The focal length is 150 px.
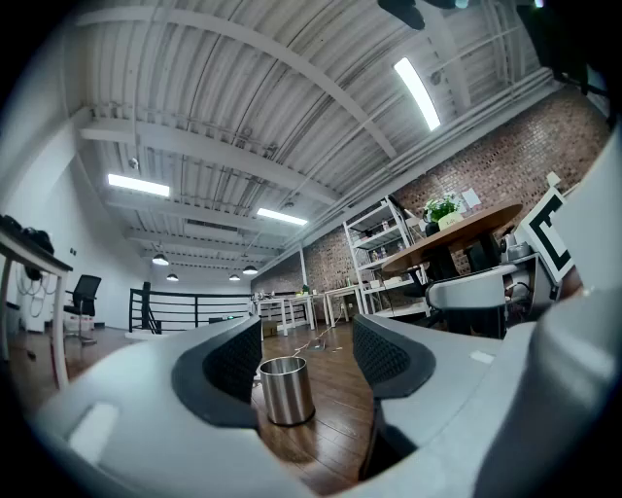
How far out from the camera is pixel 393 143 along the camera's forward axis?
224.9 centimetres

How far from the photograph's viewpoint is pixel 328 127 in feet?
6.587

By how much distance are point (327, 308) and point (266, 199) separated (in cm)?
314.4

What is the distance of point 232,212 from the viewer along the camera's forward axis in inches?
139.75

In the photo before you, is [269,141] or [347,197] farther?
[347,197]

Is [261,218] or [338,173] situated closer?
[338,173]

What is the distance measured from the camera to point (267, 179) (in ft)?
7.860

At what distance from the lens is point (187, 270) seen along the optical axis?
522.0 cm

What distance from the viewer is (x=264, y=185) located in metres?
2.909

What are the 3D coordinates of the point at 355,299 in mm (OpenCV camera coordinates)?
(1008, 1240, 3151)

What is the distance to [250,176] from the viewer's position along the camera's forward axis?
102.98 inches

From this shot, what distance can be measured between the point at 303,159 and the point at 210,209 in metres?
2.560

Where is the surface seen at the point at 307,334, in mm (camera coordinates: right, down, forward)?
(-62, 1700, 2534)

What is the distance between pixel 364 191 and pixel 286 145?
1.871m

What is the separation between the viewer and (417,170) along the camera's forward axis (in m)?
2.370

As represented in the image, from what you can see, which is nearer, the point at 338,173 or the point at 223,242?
the point at 338,173

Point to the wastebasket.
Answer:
[286,390]

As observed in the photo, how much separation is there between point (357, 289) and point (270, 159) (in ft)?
9.367
